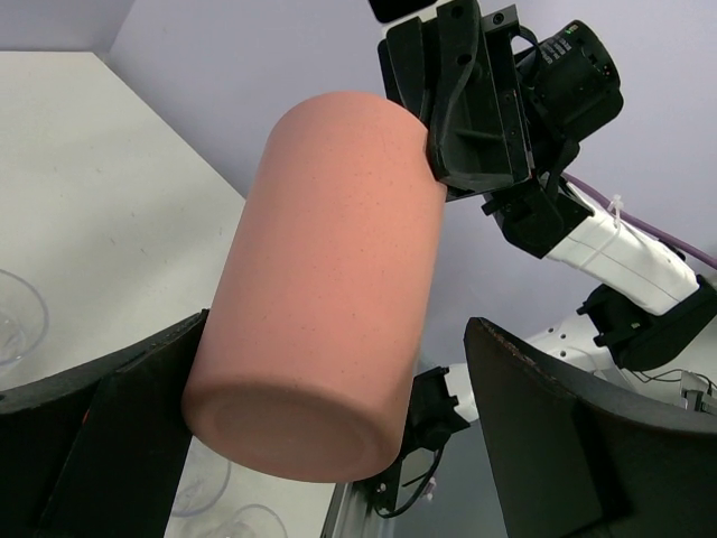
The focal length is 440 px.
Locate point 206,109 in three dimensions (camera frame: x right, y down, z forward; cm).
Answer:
(-26.9, -29.1, 78.1)

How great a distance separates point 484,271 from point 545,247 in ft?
1.495

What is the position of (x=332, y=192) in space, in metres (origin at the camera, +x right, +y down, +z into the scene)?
(-0.008, -0.025, 0.136)

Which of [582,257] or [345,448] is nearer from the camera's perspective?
[345,448]

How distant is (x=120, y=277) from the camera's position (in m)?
0.505

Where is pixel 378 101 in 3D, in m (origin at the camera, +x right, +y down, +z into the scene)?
(0.008, -0.065, 0.167)

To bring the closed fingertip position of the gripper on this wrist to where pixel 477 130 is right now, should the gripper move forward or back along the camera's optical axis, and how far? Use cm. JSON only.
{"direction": "forward", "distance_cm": 8.4}

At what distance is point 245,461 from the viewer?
0.432ft

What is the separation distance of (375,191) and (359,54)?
63.6 cm

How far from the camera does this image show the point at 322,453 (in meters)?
0.121

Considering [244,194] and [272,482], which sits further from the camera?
[244,194]

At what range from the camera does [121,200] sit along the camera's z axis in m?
0.577

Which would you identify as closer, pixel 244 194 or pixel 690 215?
pixel 690 215

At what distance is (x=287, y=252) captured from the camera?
123 millimetres

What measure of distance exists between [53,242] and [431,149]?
46.7 centimetres

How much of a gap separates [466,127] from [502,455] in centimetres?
16.7

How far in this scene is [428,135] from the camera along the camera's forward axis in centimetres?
18.1

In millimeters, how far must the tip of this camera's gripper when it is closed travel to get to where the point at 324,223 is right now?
38

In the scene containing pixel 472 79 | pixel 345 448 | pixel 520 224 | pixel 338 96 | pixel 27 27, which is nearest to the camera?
pixel 345 448

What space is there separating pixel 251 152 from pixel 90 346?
47.7 centimetres

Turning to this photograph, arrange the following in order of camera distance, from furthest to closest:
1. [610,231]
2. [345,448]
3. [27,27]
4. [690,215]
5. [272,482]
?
[690,215], [27,27], [272,482], [610,231], [345,448]

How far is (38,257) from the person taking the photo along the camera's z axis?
1.473 ft

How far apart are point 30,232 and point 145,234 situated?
0.131 metres

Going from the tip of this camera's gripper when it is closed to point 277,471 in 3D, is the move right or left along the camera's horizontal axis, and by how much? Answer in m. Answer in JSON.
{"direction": "left", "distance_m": 0.019}

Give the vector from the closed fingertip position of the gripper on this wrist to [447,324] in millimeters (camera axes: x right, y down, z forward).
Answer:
(189, 88, 737)

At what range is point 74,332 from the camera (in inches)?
16.92

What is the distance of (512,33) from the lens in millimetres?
241
